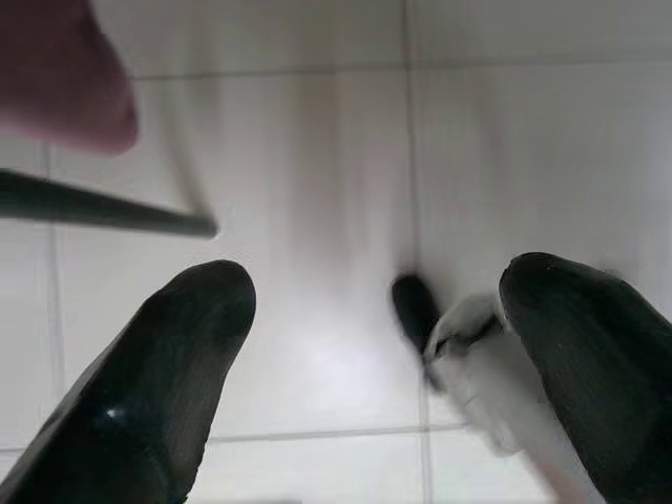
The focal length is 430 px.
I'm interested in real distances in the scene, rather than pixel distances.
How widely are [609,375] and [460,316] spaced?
0.276m

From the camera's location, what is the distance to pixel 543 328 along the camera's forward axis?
0.084 metres

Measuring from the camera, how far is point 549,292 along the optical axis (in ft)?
0.265

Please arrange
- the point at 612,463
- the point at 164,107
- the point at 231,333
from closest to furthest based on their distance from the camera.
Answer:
the point at 612,463 → the point at 231,333 → the point at 164,107

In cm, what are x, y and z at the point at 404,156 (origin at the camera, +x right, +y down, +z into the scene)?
(9.2, -13.4, 62.1)

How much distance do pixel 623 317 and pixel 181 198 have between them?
597 millimetres

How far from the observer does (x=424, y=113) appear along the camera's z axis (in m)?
0.623

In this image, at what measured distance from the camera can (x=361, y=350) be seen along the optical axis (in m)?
0.627

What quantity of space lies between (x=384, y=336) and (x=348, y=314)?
6.3cm

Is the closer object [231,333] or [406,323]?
[231,333]

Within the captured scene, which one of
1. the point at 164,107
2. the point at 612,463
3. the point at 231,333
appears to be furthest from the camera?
the point at 164,107

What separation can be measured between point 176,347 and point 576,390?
6.7cm

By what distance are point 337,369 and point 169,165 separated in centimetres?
37.5

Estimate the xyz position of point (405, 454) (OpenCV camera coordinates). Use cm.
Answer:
(9.7, 30.8, 64.1)

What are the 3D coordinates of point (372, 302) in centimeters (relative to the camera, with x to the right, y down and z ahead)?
(4.6, 7.8, 62.7)

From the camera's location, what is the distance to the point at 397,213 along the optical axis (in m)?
0.623

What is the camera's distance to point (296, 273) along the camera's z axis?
24.35 inches

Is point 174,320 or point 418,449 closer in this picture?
point 174,320

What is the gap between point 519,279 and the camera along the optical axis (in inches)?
3.67

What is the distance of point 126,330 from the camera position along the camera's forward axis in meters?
0.067

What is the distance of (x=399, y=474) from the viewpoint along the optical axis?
64.2 cm

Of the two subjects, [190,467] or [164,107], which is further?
[164,107]

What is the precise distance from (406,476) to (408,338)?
21.3 cm
